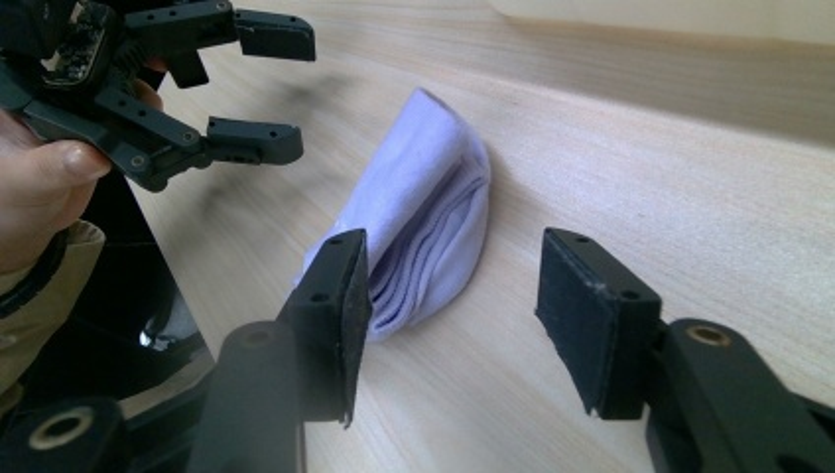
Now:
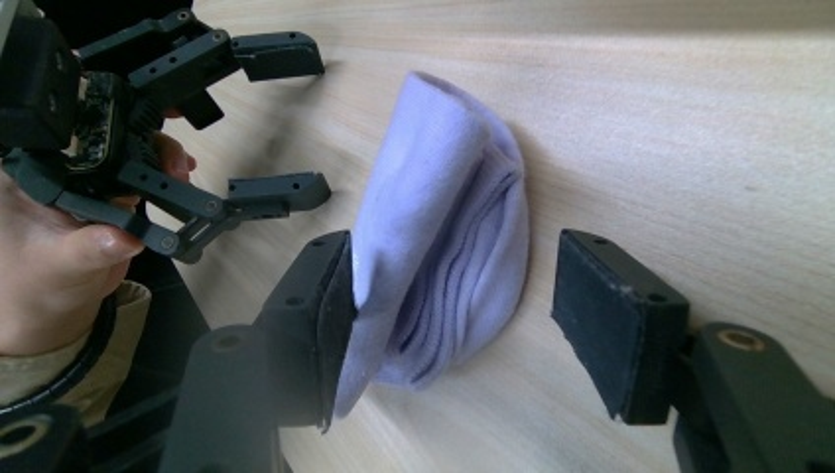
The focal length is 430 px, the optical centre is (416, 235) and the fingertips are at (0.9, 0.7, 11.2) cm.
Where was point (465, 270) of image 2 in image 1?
[433, 247]
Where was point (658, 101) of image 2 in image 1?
[594, 146]
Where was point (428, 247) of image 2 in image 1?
[408, 220]
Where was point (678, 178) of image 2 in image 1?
[597, 202]
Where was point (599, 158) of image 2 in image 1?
[547, 180]
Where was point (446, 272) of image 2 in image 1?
[417, 246]
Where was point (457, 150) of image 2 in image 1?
[444, 150]
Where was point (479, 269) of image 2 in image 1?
[444, 247]
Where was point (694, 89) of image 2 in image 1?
[618, 142]
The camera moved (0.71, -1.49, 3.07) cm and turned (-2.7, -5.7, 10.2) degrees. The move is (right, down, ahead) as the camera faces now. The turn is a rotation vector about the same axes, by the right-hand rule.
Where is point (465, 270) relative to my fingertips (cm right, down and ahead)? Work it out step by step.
Same point in image 1: (433, 247)
Lens distortion: small
Corrected for the turn = (433, 247) rotated by (2.7, 5.7, -10.2) degrees = (476, 220)
Shift in y = 220 - 270 = -50 px
Pixels from centre = 220 - 235 = -15 px
Depth = (focal length × move down - pixels from centre × move ahead) / shift = (430 × (-1.49) - (-15) × 3.07) / (-50) = (-640.7 - (-46.05)) / (-50) = -594.65 / (-50) = 11.9 cm
Right of the camera = (x - centre x) × depth / focal length = (465 - 416) × 11.9 / 430 = 1.4 cm
Down from the camera = (y - centre y) × depth / focal length = (270 - 235) × 11.9 / 430 = 1.0 cm
Offset = (right, down, depth) - fingertips = (1.4, 1.0, 11.9) - (0.9, 0.7, 11.2) = (0.5, 0.3, 0.7) cm
Would closing now pinch that exact spot? maybe
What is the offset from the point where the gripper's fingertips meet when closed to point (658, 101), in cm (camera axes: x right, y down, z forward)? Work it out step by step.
Same point in image 1: (594, 146)
Lens distortion: small
Corrected for the turn = (594, 146) rotated by (2.7, 5.7, -10.2) degrees = (627, 84)
Shift in x = 627 - 658 = -31 px
Pixels from centre = 627 - 416 = 211 px
Depth = (focal length × move right - pixels from centre × move ahead) / shift = (430 × 0.71 - 211 × 3.07) / (-31) = (305.3 - 647.77) / (-31) = -342.47 / (-31) = 11.0 cm
Right of the camera = (x - centre x) × depth / focal length = (658 - 416) × 11.0 / 430 = 6.2 cm
Down from the camera = (y - centre y) × depth / focal length = (101 - 235) × 11.0 / 430 = -3.4 cm
Offset = (right, down, depth) - fingertips = (6.2, -3.4, 11.0) - (0.9, 0.7, 11.2) = (5.3, -4.1, -0.2) cm
Would closing now pinch that exact spot? no
